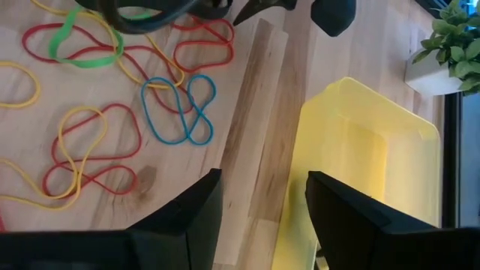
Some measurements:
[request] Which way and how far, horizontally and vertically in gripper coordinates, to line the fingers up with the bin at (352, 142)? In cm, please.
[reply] 13.9 cm right / 7.1 cm down
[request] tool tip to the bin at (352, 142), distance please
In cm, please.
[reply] around 26.5 cm
